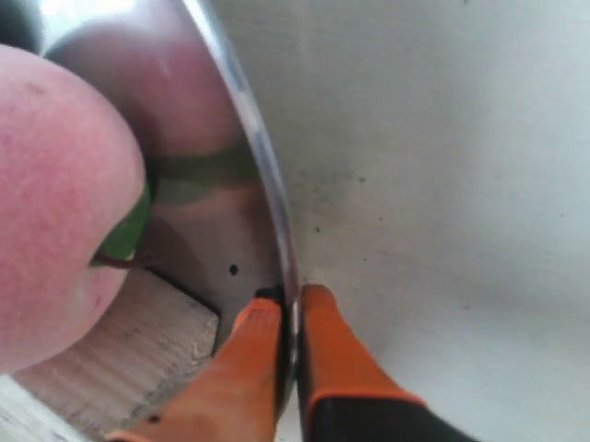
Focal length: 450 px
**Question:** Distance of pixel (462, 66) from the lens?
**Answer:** 122mm

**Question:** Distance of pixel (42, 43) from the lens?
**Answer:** 138mm

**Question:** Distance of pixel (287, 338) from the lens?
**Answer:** 100mm

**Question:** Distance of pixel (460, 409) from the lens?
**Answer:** 158mm

